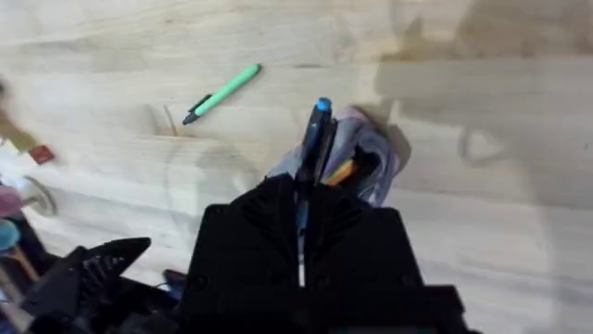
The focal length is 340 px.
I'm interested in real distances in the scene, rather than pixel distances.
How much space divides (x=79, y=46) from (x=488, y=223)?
21.83 inches

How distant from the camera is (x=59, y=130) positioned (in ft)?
1.917

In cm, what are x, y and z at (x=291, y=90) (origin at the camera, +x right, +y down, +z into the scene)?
(-1.0, -7.6, 36.1)

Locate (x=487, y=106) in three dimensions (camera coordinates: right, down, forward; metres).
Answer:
(0.160, -0.048, 0.290)

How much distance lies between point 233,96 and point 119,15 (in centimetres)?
17.4

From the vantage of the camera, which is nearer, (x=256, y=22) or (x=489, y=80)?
(x=489, y=80)

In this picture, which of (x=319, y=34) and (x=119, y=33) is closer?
(x=319, y=34)

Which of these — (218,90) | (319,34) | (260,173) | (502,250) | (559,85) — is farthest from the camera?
(260,173)

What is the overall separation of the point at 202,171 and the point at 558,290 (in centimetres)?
44.0

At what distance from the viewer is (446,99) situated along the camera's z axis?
301 millimetres

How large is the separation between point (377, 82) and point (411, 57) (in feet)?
0.123

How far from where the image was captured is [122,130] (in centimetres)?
51.3

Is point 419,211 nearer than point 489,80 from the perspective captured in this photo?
No

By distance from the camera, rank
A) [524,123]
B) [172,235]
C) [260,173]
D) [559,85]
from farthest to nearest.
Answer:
[172,235]
[260,173]
[524,123]
[559,85]

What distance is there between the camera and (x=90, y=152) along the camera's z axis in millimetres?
579

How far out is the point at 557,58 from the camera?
25.4 cm

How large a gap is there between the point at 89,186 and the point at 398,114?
586 millimetres

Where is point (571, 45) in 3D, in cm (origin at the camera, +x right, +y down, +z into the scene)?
(19.8, -8.5, 24.8)

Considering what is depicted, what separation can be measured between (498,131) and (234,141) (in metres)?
0.288

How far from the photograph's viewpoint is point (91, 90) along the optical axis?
1.639 feet

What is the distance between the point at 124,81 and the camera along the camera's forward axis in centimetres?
46.1

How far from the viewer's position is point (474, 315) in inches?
15.89

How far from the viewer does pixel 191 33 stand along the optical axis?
1.246 feet
